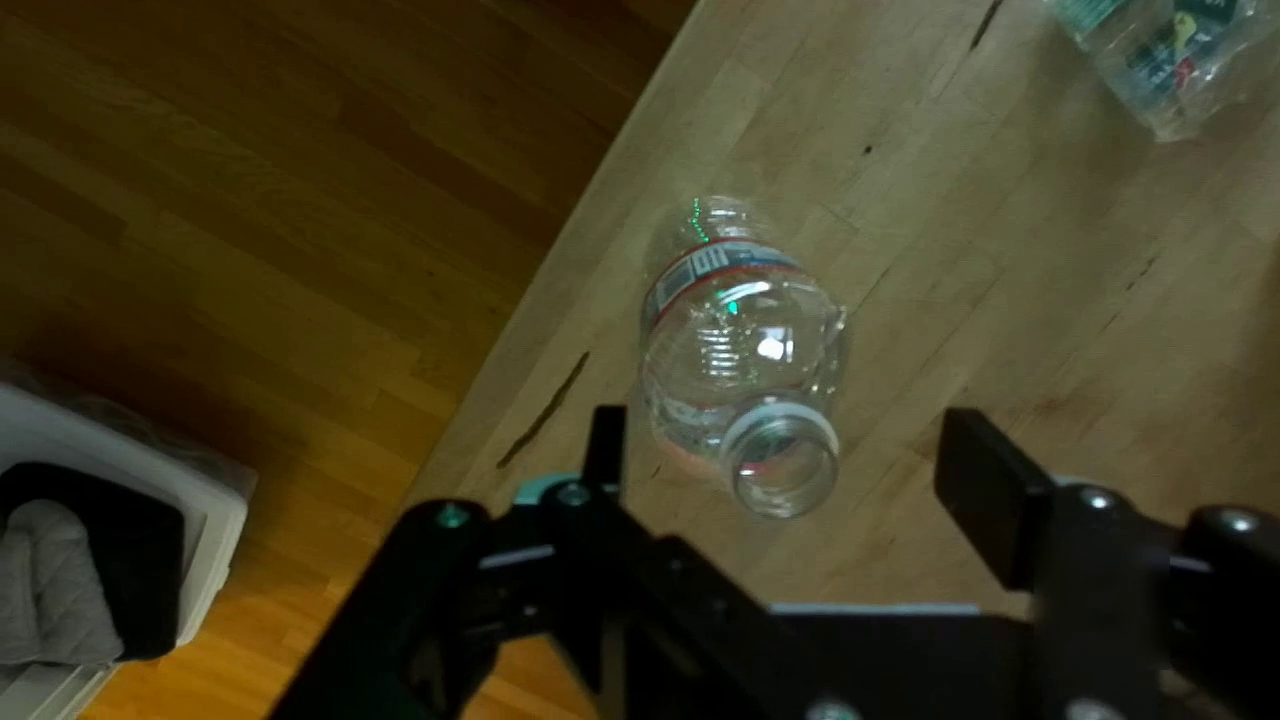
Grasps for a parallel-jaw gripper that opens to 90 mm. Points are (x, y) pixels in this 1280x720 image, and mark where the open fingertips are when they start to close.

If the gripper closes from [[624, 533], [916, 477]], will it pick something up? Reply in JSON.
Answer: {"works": false, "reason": "slips"}

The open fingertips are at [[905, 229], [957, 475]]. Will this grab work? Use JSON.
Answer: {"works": false, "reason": "misses"}

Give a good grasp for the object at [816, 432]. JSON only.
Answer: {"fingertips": [[605, 476], [906, 407]]}

